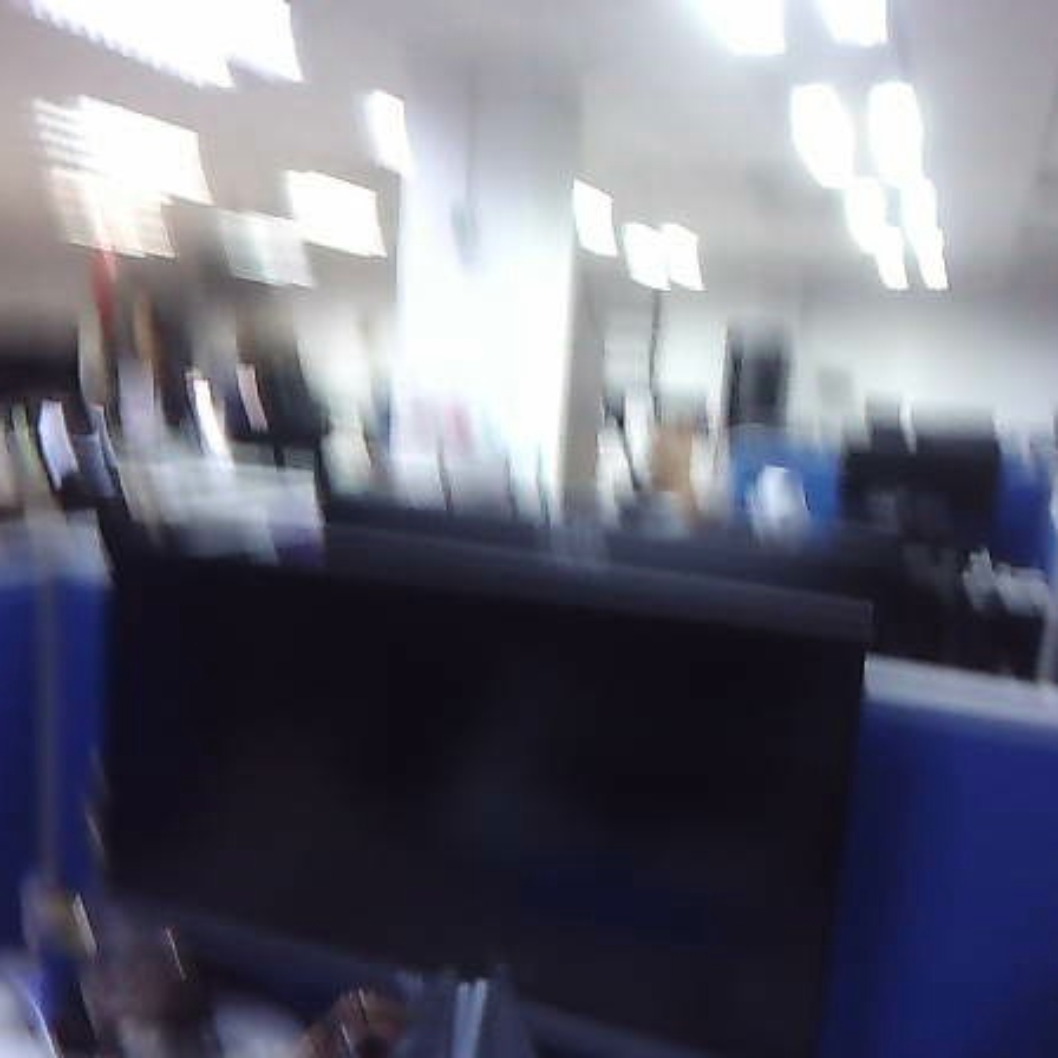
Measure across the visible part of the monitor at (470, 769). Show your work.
True span ≈ 33.0 cm
Edge pixels: (442, 965), (503, 551)
Span in the image = √((503 - 442)² + (965 - 551)²) = 418 px
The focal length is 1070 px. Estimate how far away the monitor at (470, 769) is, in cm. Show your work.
Distance = focal length × true span / span in the image = 1070 × 33.0 / 418 = 84.5 cm
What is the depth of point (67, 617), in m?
1.092
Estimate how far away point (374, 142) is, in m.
4.946
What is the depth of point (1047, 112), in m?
4.510
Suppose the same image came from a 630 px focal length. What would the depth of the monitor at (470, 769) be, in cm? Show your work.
Distance = focal length × true span / span in the image = 630 × 33.0 / 418 = 49.7 cm
